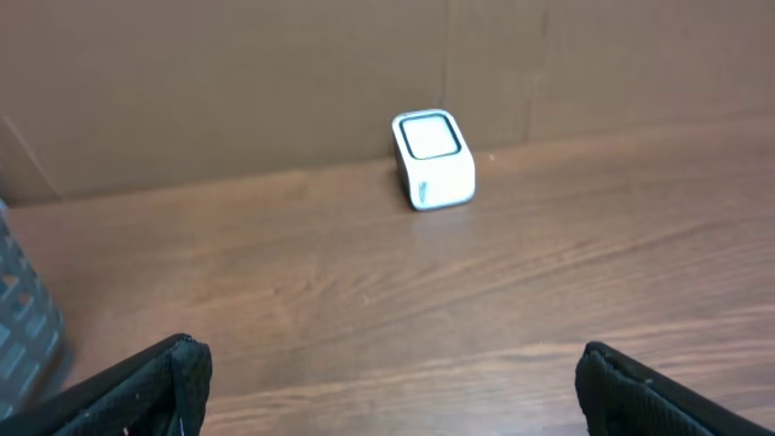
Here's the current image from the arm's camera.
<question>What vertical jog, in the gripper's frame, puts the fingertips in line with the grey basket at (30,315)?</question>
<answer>14.4 centimeters down</answer>
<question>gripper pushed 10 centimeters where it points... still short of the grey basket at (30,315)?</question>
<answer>yes</answer>
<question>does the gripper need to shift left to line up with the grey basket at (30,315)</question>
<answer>yes</answer>
